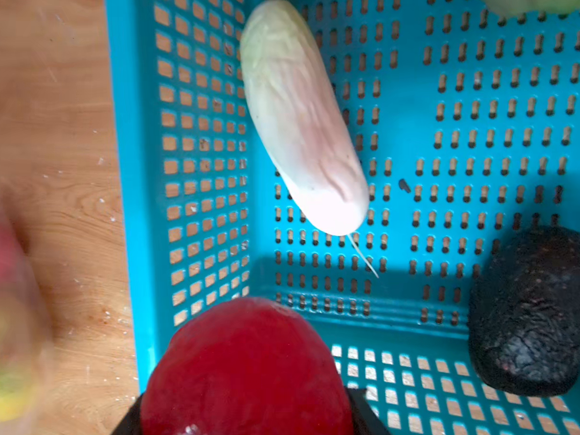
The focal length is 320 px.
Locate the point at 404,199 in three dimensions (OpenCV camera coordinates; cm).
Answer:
(7.2, -1.1, 21.9)

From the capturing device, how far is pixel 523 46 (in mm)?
195

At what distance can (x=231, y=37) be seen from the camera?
194 millimetres

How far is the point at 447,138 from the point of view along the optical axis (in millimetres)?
209

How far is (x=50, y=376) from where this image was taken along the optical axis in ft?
1.023

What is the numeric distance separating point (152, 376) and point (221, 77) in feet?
0.523

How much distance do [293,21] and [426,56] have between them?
0.087 m

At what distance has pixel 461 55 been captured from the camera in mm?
205

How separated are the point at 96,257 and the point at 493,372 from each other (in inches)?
11.96

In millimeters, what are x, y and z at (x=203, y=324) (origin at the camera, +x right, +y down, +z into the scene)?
(-23, 26, 82)

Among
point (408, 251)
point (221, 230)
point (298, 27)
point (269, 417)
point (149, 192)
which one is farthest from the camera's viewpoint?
point (408, 251)

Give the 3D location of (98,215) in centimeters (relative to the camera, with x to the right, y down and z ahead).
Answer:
(-17.2, -0.1, 27.0)

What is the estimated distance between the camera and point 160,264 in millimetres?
150

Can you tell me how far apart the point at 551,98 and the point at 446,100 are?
0.052m

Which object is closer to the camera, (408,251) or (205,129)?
(205,129)

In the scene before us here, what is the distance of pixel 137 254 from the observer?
0.144 m

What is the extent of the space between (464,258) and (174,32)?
20.9cm

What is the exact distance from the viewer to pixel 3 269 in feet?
0.878

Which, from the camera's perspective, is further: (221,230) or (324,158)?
(221,230)

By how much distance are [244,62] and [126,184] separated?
95 mm

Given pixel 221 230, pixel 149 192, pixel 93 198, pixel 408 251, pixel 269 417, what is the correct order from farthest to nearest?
1. pixel 93 198
2. pixel 408 251
3. pixel 221 230
4. pixel 149 192
5. pixel 269 417

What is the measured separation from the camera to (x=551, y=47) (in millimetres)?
194

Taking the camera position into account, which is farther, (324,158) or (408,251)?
(408,251)
